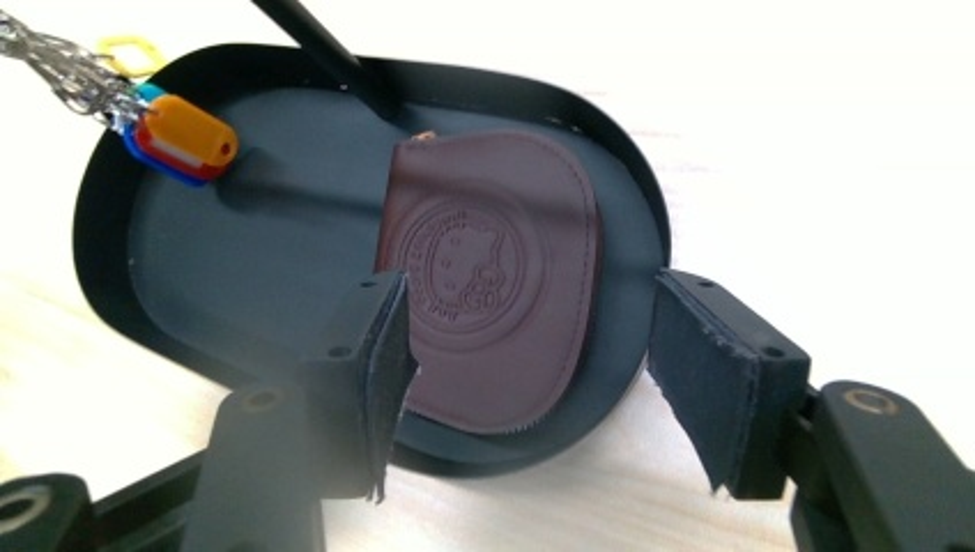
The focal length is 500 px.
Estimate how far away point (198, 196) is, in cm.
27.1
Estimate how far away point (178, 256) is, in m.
0.267
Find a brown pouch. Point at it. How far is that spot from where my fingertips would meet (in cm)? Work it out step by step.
Where the fingertips would meet: at (526, 304), depth ≈ 11.2 cm
Brown pouch: at (488, 233), depth ≈ 17.9 cm
Forward = object depth − fingertip depth = 17.9 − 11.2 = 6.7 cm
Right of the fingertips ≈ -0.8 cm
Down from the fingertips ≈ -2.2 cm
Straight-line distance = √(forward² + right² + down²) = √(6.7² + (-0.8)² + (-2.2)²) = 7.1 cm
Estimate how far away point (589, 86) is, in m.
0.214
